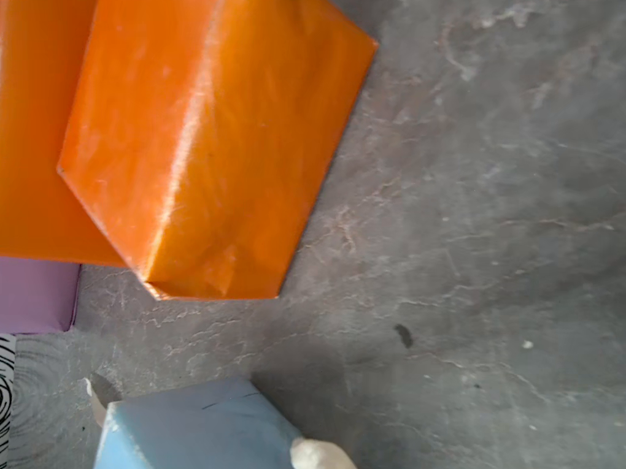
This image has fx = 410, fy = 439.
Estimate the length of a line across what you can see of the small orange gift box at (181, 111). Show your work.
Actual size ≈ 14.3 cm
Edges: (78, 85), (334, 151)
Apparent size = √((334 − 78)² + (151 − 85)²) = 264 px
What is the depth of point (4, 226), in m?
0.234
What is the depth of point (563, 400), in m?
0.145
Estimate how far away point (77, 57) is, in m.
0.241
